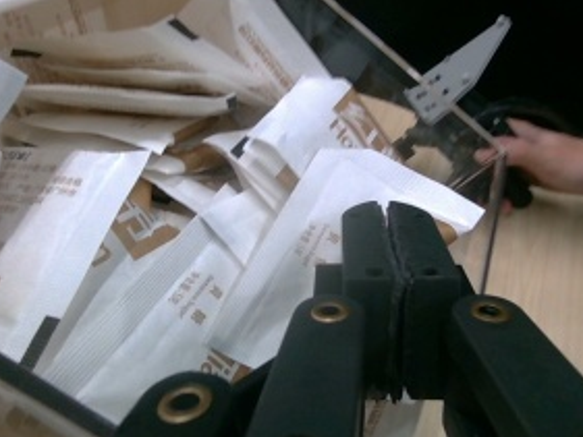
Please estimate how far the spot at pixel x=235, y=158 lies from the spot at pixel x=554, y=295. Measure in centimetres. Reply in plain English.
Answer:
Roughly 32.8 centimeters in a straight line.
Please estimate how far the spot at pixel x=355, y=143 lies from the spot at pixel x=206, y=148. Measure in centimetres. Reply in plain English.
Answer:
Roughly 4.5 centimeters in a straight line.
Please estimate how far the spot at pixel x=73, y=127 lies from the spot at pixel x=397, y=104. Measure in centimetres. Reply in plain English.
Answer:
Roughly 10.4 centimeters in a straight line.
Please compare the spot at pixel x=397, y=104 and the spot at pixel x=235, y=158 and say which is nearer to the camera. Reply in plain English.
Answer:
I'd say the spot at pixel x=235, y=158.
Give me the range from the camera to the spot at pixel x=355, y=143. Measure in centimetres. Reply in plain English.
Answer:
Its depth is about 13.2 centimeters.
